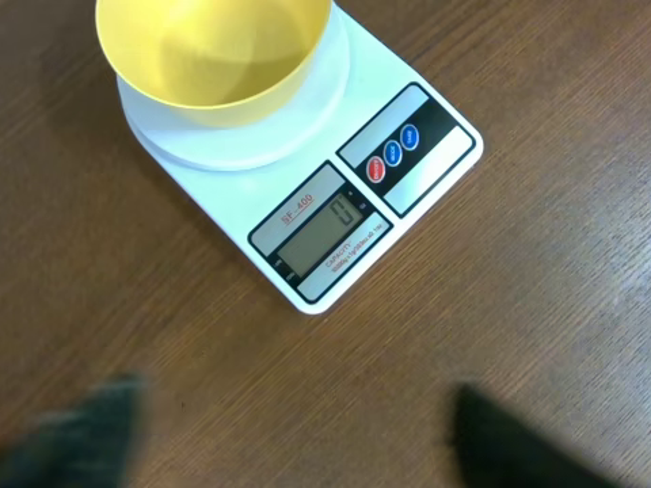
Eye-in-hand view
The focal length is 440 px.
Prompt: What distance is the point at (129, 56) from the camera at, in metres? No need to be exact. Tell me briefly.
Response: The point at (129, 56) is at a depth of 0.23 metres.

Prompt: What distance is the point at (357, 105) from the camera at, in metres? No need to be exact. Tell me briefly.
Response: The point at (357, 105) is at a depth of 0.27 metres.

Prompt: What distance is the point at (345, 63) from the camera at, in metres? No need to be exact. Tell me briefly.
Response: The point at (345, 63) is at a depth of 0.26 metres.

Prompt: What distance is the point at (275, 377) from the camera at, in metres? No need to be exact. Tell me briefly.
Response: The point at (275, 377) is at a depth of 0.26 metres.

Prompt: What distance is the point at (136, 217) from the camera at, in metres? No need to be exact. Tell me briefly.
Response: The point at (136, 217) is at a depth of 0.28 metres.

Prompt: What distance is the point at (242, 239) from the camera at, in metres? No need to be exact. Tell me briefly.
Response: The point at (242, 239) is at a depth of 0.26 metres.

